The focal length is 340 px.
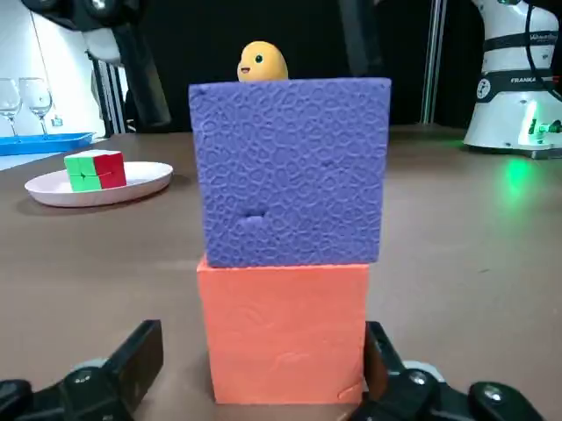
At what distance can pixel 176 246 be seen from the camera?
0.290 m

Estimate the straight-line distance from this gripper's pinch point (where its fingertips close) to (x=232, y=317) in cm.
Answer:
3.5

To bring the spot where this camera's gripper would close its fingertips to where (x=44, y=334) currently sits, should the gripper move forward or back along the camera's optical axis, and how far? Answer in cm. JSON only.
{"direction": "forward", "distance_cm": 2.9}

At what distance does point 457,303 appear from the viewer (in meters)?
0.202

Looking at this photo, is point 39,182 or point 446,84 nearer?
point 39,182

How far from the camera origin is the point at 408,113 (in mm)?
1325

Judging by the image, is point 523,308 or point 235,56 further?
point 235,56

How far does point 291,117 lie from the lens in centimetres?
10.2

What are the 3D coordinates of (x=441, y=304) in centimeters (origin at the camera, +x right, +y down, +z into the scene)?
(9.4, 5.3, 20.1)

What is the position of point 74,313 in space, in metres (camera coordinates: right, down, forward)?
(-0.125, 0.059, 0.203)

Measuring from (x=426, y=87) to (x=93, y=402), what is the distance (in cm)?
144.4

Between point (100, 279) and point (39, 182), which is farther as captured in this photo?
point (39, 182)

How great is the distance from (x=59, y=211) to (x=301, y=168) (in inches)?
15.36

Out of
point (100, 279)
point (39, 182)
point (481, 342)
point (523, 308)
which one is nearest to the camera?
point (481, 342)

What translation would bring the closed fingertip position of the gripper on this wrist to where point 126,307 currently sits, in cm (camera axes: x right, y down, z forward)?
(-8.7, 0.6, 5.1)

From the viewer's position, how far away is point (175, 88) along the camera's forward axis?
1.214 m

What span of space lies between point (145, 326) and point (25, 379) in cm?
7.6

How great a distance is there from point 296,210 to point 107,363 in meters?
0.078

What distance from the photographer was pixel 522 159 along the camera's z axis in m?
0.609

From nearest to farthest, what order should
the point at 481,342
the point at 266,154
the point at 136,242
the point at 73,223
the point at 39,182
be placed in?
1. the point at 266,154
2. the point at 481,342
3. the point at 136,242
4. the point at 73,223
5. the point at 39,182

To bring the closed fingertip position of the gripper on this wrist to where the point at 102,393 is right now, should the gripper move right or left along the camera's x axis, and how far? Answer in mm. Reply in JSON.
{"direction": "left", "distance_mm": 39}

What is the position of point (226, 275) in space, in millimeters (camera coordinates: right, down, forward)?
(-19, 21, 119)

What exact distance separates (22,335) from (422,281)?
241mm

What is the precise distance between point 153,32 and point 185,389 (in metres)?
1.281

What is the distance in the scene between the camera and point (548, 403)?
136 mm

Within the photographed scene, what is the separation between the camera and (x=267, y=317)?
0.125 m

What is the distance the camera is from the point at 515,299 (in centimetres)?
20.4
